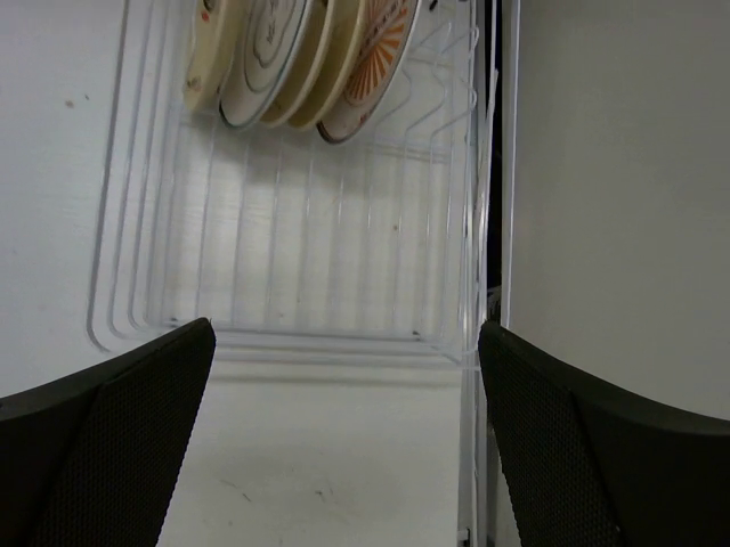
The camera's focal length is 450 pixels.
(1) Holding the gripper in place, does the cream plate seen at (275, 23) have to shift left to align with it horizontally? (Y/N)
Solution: N
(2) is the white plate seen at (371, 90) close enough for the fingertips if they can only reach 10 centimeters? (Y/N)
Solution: N
